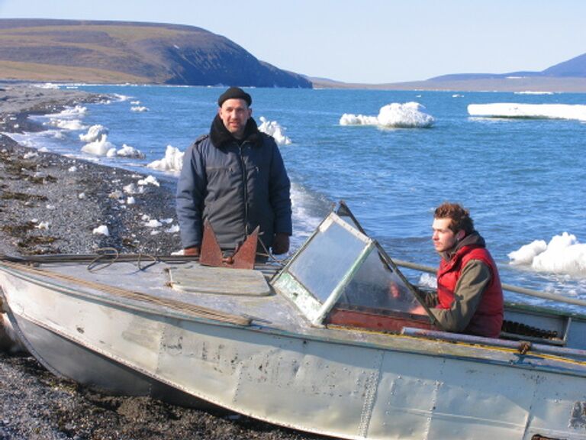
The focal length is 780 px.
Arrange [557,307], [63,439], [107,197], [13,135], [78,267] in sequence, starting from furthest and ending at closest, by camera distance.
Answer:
[13,135] > [107,197] > [557,307] > [78,267] > [63,439]

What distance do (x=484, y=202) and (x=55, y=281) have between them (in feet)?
59.2

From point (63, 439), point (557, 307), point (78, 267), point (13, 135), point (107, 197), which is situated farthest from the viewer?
point (13, 135)

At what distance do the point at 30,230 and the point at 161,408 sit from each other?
6658 mm

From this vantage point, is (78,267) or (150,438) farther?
(78,267)

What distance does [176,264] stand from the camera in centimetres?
611

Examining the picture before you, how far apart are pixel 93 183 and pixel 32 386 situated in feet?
39.6

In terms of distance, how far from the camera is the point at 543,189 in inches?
1008

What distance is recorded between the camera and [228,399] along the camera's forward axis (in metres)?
5.01

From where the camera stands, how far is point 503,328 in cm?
626

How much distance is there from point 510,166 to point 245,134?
28.4 metres

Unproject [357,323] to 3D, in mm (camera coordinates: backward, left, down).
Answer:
(-5121, -425, 682)

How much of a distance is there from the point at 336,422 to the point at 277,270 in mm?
1488

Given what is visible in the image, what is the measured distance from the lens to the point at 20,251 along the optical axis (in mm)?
9711

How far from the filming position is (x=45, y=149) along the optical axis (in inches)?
1027

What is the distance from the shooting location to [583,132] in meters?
57.1

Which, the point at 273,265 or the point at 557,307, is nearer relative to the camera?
the point at 273,265

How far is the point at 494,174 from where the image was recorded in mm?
29953

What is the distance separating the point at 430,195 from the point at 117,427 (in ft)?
61.4

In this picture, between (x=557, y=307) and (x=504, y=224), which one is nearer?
(x=557, y=307)

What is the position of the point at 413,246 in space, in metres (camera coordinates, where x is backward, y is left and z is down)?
(-14.20, -2.20, 0.48)

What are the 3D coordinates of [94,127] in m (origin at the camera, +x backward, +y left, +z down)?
(-32.16, 8.20, -3.81)

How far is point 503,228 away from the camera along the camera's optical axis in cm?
1700
